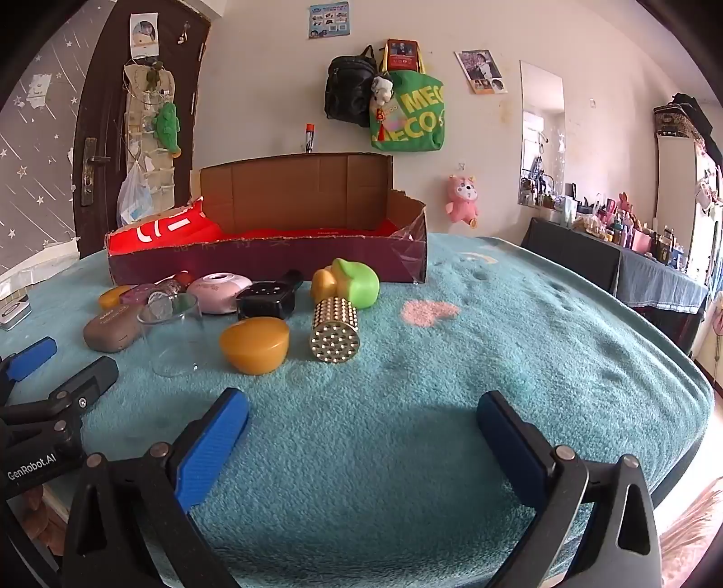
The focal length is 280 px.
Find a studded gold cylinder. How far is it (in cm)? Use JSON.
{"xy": [335, 342], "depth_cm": 13.8}
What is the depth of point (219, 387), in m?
0.117
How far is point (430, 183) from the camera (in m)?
1.192
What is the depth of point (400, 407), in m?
0.111
